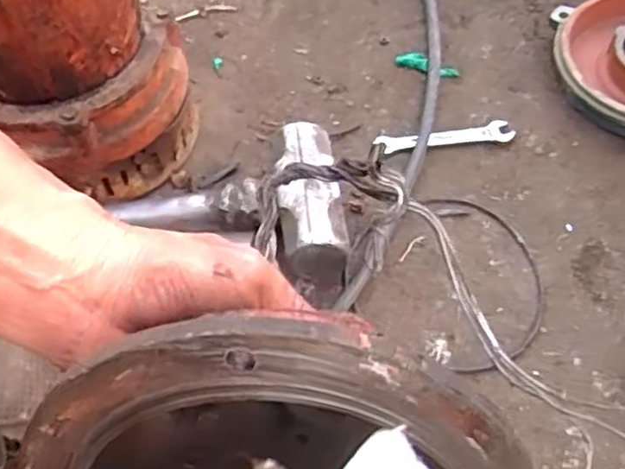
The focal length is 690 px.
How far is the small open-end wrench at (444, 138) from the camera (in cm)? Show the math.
Edges: (372, 144), (512, 130)
True span parallel to the image plane ≈ 12.2 cm
Span in pixels = √((512 − 372)² + (144 − 130)²) = 141 px
Depth = focal length × true span ÷ span in pixels = 690 × 12.2 ÷ 141 = 59.7 cm
